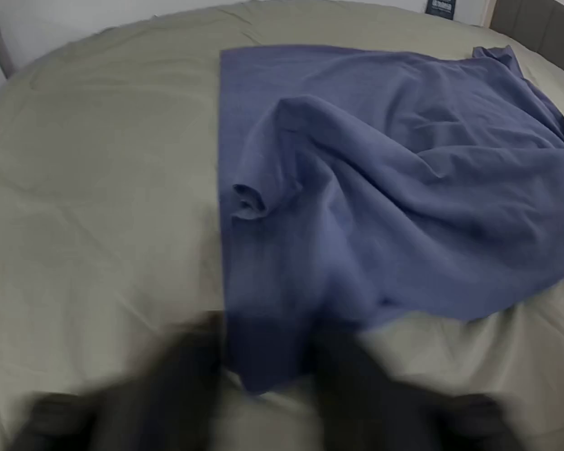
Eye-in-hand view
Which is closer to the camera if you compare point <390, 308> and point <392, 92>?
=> point <390, 308>
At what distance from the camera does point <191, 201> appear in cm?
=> 15.9 cm
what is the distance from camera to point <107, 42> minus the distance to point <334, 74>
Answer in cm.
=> 13.5 cm
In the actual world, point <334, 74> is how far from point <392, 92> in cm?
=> 7.8 cm
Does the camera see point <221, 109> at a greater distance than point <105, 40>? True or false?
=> false
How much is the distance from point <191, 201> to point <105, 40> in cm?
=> 66.8 cm
